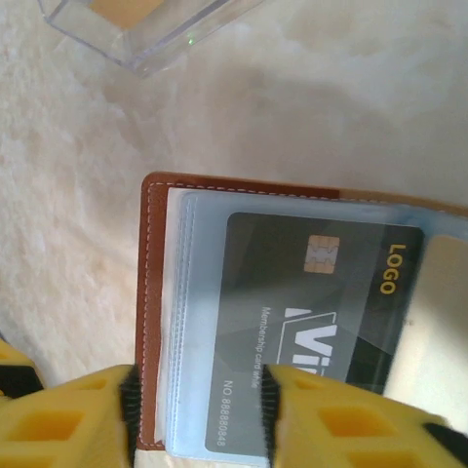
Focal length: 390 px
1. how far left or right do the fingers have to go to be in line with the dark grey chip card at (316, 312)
Right: 0.033 metres
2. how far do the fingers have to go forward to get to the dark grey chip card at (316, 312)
0.019 metres
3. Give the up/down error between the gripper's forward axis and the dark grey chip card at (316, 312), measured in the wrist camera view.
Up: 0.006 metres
